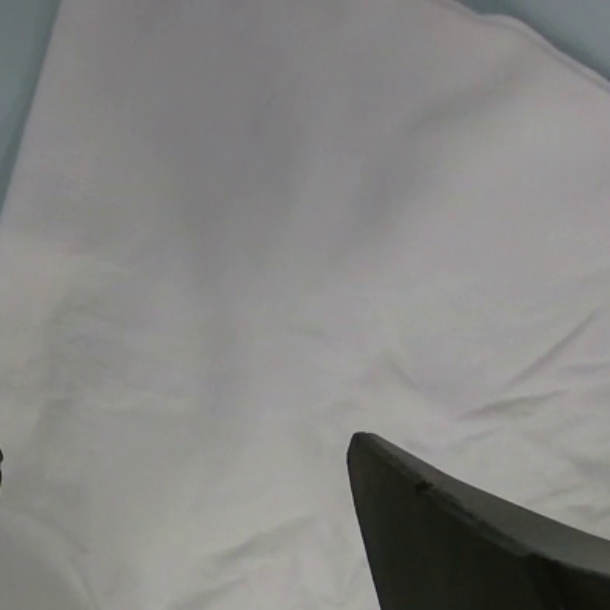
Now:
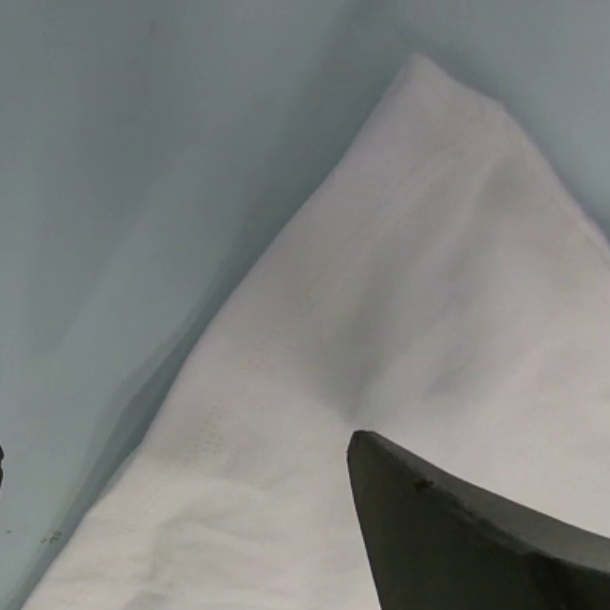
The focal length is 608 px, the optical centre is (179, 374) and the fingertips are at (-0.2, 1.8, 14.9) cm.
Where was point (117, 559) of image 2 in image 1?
[17, 364]
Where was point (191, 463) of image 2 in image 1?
[54, 237]
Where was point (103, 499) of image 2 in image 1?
out of view
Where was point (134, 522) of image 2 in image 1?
[21, 319]
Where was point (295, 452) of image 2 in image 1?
[149, 218]
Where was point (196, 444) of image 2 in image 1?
[54, 214]
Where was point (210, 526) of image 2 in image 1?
[91, 316]
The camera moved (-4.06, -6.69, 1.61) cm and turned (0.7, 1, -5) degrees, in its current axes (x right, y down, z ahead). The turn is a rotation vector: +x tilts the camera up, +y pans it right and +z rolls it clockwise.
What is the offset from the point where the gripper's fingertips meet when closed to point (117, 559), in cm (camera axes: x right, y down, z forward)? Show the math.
In image 1: (17, 364)
Lens distortion: small
Corrected for the turn = (17, 364) rotated by (-0.7, -1, 5) degrees = (7, 357)
Shift in y = 357 - 559 = -202 px
Pixels from centre = 357 - 374 = -17 px
Depth = (focal length * move down - pixels from centre * move ahead) / shift = (608 * (-6.69) - (-17) * 1.61) / (-202) = (-4067.52 - (-27.37)) / (-202) = -4040.15 / (-202) = 20.0 cm
Right of the camera = (x - centre x) * depth / focal length = (117 - 179) * 20.0 / 608 = -2.0 cm
Down from the camera = (y - centre y) * depth / focal length = (559 - 374) * 20.0 / 608 = 6.1 cm
Offset = (right, down, depth) - fingertips = (-2.0, 6.1, 20.0) - (-0.2, 1.8, 14.9) = (-1.8, 4.3, 5.1) cm
If I closed now, would that point be between the fingertips? no
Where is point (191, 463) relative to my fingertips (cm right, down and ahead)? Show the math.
In image 1: (54, 237)
Lens distortion: small
Corrected for the turn = (54, 237) rotated by (-0.7, -1, 5) degrees = (55, 233)
Shift in y = 233 - 463 = -230 px
Pixels from centre = 233 - 374 = -141 px
Depth = (focal length * move down - pixels from centre * move ahead) / shift = (608 * (-6.69) - (-141) * 1.61) / (-230) = (-4067.52 - (-227.01)) / (-230) = -3840.51 / (-230) = 16.7 cm
Right of the camera = (x - centre x) * depth / focal length = (191 - 179) * 16.7 / 608 = 0.3 cm
Down from the camera = (y - centre y) * depth / focal length = (463 - 374) * 16.7 / 608 = 2.4 cm
Offset = (right, down, depth) - fingertips = (0.3, 2.4, 16.7) - (-0.2, 1.8, 14.9) = (0.5, 0.6, 1.8) cm
If I closed now, would that point be between the fingertips? maybe
